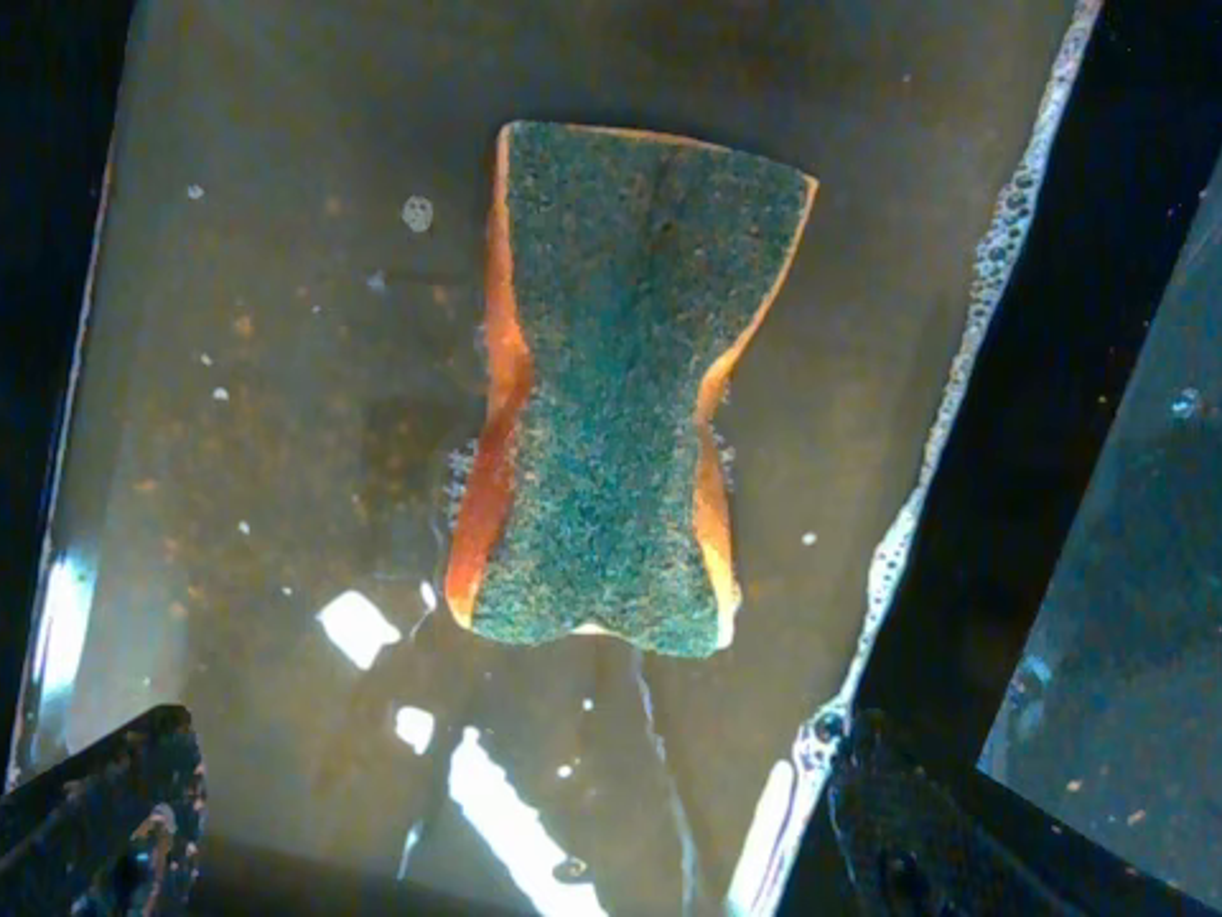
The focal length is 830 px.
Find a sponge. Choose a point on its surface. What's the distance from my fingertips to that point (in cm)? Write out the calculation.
Where the fingertips would meet: at (510, 754), depth ≈ 9.5 cm
Sponge: at (647, 220), depth ≈ 13.3 cm
Forward = object depth − fingertip depth = 13.3 − 9.5 = 3.8 cm
Right of the fingertips ≈ 2.2 cm
Down from the fingertips ≈ -7.2 cm
Total distance = √(forward² + right² + down²) = √(3.8² + 2.2² + (-7.2)²) = 8.4 cm
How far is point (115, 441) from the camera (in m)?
0.167
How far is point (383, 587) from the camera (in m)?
0.173
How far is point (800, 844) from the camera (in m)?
0.183
